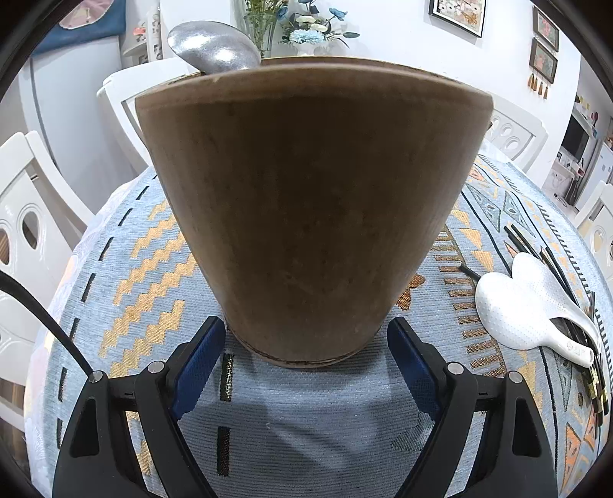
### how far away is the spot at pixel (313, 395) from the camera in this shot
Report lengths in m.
0.102 m from the camera.

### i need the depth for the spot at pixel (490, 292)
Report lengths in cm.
Estimated at 13.3 cm.

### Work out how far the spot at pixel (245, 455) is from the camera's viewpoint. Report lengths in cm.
About 7.8 cm.

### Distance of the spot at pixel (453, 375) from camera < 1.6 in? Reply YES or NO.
NO.

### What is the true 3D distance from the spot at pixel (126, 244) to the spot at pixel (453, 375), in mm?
About 228 mm.

